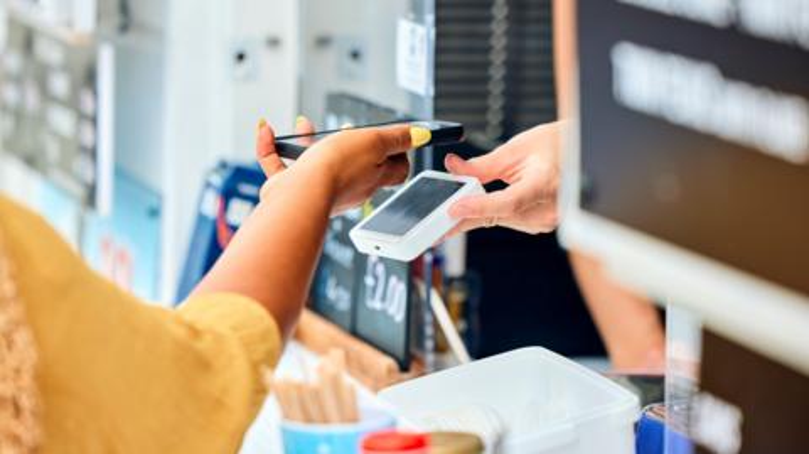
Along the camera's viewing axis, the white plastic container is 2.06 m out.
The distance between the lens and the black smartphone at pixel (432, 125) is 2.11 m.
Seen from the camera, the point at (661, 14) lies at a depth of 1.55 m.
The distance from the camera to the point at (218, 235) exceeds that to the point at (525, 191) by 1.04 m.
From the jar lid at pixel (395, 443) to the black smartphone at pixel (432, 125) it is 0.39 m.
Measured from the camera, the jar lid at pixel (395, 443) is 1.81 m away.
